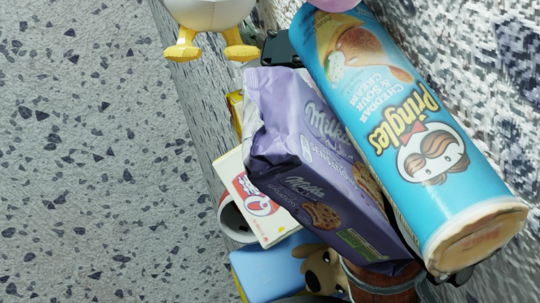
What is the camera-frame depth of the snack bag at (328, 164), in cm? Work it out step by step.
Opposite edges: (257, 66), (379, 273)
Actual size across the view ≈ 19.7 cm
Size in pixels = √((379 − 257)² + (273 − 66)²) = 240 px
Focal length ≈ 600 px
Depth = focal length × actual size / size in pixels = 600 × 19.7 / 240 = 49.2 cm
